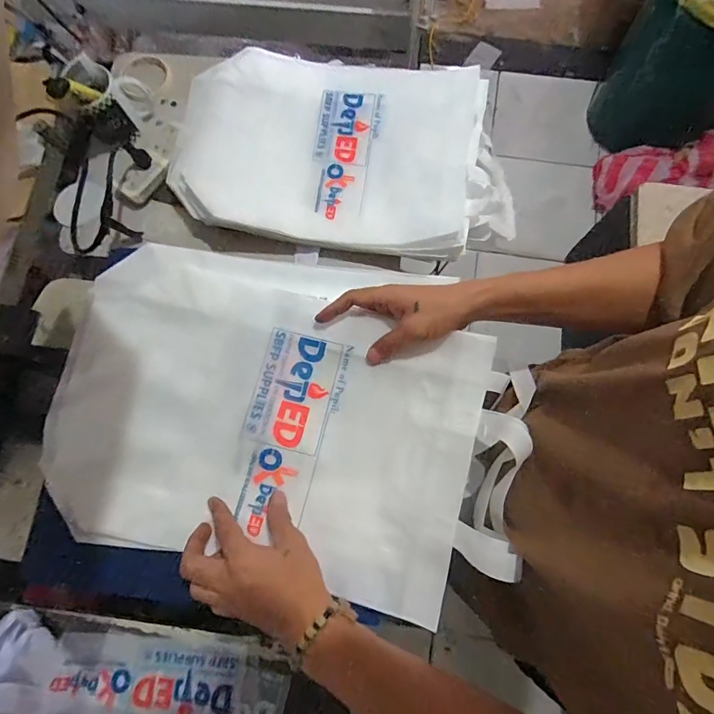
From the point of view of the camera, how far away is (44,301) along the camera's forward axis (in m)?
0.663

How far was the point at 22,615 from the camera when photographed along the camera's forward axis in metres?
0.558

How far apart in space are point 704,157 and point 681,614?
1.571 meters

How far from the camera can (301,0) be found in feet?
2.732

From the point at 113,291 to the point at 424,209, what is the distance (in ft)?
1.365

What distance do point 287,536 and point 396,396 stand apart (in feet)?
0.577

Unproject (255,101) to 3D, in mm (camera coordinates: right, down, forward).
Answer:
(-159, -402, 661)

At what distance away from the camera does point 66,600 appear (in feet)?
1.847

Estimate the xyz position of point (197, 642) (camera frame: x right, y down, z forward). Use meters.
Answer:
(-0.200, 0.359, 0.551)

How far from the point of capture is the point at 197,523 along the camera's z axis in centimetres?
44.9

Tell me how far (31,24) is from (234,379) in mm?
952

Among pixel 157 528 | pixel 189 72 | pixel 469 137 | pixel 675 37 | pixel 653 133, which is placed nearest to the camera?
pixel 157 528

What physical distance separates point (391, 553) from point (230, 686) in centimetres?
29.6

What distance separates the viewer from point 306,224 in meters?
0.623

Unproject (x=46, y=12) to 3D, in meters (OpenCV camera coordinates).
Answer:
(-0.627, -0.696, 0.852)

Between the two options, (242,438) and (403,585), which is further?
(242,438)

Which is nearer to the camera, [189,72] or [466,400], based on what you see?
[466,400]

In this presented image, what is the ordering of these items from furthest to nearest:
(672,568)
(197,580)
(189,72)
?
(189,72) > (197,580) > (672,568)

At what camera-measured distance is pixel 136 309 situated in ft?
1.600

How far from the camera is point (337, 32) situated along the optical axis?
0.859 m

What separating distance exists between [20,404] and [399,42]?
3.003ft

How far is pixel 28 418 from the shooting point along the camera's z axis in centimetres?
54.2

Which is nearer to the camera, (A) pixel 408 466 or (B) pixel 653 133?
(A) pixel 408 466
